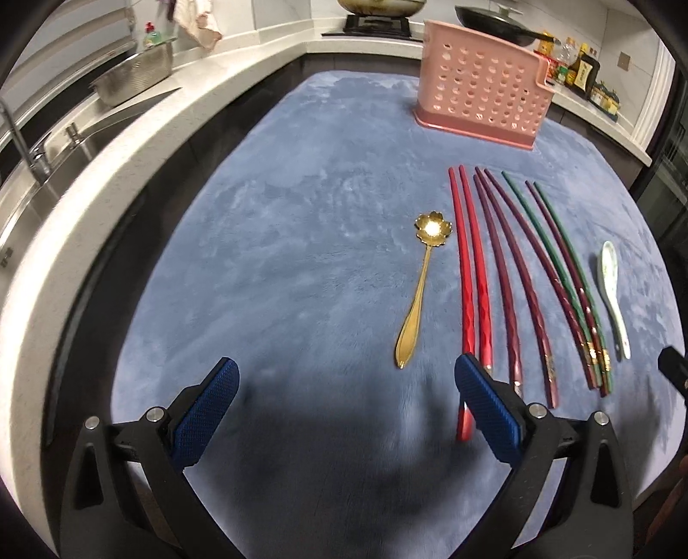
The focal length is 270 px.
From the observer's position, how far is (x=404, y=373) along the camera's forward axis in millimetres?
146

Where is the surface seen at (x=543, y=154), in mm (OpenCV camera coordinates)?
(299, -188, 281)

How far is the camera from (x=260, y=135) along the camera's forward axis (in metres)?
0.28

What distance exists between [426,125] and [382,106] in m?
0.08

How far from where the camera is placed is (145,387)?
0.14m

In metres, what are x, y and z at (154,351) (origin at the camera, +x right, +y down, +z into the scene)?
(-0.139, 0.053, 0.152)

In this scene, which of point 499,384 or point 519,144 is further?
point 519,144

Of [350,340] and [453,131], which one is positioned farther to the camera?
[453,131]

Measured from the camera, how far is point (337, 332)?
0.525ft

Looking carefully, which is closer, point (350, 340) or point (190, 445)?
point (190, 445)

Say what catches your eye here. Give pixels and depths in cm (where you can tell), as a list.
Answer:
- blue mat (300, 267): 18.4 cm
- pink perforated utensil holder (481, 94): 22.9 cm
- gold flower-bowl spoon (424, 283): 17.6 cm
- sink (63, 180)
- white ceramic spoon (612, 296)
- steel bowl (133, 77)

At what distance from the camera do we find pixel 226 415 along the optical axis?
13.4 cm

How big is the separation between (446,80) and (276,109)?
24.0cm

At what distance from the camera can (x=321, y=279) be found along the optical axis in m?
0.18

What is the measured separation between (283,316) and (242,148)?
0.22 meters

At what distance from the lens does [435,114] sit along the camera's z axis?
271mm

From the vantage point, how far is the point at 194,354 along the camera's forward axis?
152 millimetres

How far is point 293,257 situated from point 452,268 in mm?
116
